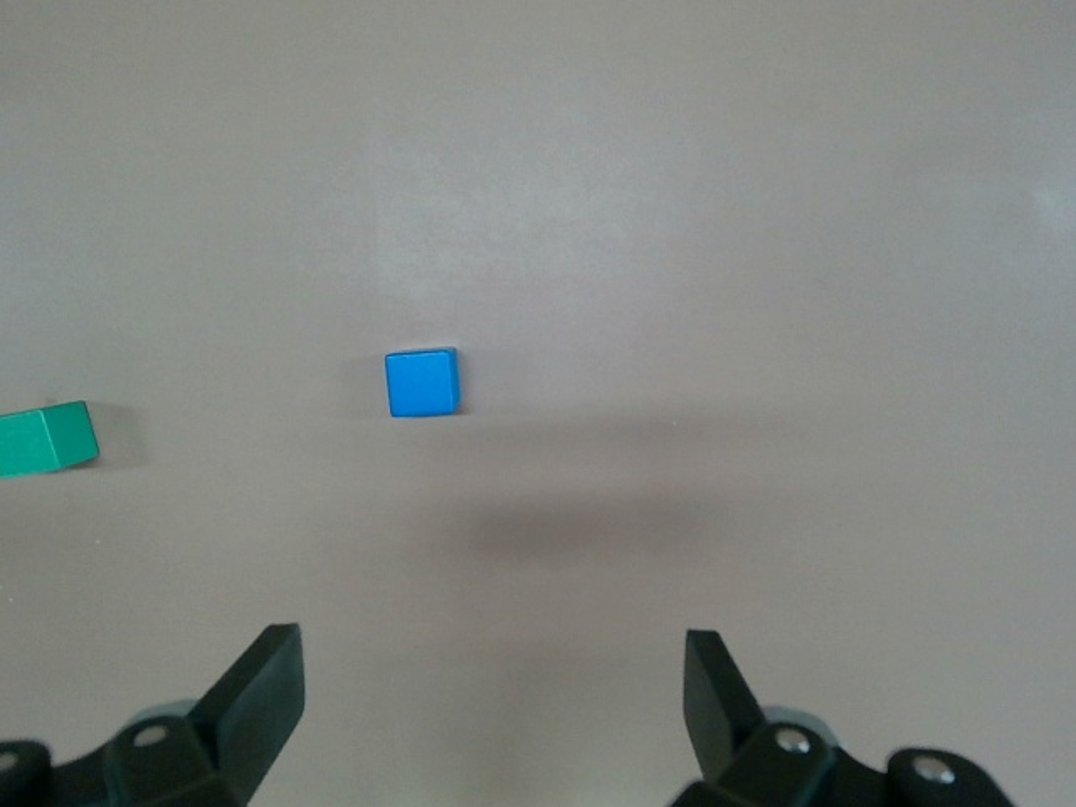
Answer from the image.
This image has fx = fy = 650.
Any idea how wide the blue cube located at x=422, y=382 is?
5.6 cm.

So how far is the green cube located at x=49, y=439 from the blue cube located at x=422, y=382?
30.1 cm.

what depth is the green cube located at x=49, y=439 at
50.9 cm.

